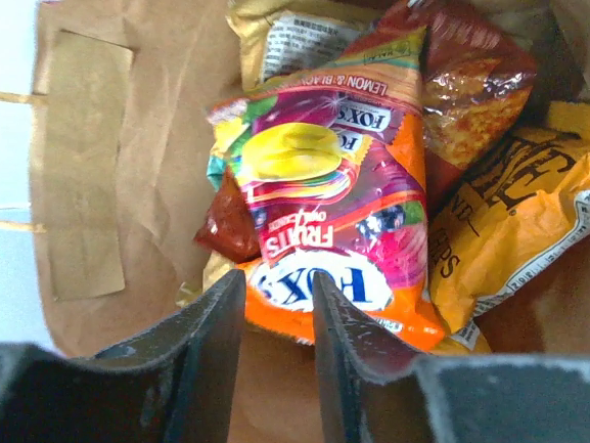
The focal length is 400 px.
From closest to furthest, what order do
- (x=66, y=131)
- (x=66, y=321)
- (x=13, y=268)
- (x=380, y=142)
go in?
(x=380, y=142) → (x=66, y=321) → (x=66, y=131) → (x=13, y=268)

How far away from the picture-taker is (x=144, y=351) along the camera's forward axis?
0.252 ft

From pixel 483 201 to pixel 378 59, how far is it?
0.083 metres

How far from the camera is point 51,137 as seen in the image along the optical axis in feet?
0.796

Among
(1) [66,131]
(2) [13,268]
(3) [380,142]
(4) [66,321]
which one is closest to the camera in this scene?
(3) [380,142]

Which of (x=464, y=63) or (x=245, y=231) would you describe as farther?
(x=245, y=231)

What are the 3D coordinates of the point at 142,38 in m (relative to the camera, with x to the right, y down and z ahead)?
(-0.088, -0.106, 0.232)

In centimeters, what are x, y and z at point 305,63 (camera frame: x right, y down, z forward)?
(0.6, -8.8, 22.4)

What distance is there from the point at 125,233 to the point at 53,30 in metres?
0.124

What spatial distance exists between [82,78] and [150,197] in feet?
0.292

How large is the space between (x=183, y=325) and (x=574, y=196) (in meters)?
0.153

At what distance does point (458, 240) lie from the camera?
19.4 cm

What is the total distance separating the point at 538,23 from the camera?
203 mm

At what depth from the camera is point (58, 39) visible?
0.697ft

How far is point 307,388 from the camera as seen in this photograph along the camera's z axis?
0.831 ft

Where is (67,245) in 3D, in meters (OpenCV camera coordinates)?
(-0.136, 0.014, 0.238)

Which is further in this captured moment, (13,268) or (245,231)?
(13,268)

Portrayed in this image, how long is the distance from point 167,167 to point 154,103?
0.046 metres

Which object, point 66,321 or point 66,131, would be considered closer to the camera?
point 66,321

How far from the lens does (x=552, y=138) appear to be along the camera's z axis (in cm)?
17.6

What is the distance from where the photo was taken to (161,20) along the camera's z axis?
0.742 feet

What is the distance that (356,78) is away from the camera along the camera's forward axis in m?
0.188

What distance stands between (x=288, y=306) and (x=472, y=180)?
0.376ft
